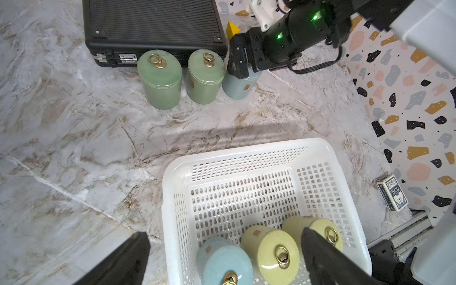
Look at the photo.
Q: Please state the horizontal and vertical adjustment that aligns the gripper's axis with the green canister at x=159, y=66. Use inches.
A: 4.7 in left, 3.2 in up.
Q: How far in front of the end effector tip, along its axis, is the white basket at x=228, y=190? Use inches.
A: About 8.5 in.
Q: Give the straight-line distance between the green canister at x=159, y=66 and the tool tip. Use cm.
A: 29.7 cm.
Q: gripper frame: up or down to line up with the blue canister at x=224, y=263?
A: Down.
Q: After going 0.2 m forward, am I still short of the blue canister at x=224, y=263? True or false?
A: false
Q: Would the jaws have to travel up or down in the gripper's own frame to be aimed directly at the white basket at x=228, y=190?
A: Down.
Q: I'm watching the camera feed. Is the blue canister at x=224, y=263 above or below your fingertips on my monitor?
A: Below.
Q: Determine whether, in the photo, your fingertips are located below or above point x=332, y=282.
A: Above.
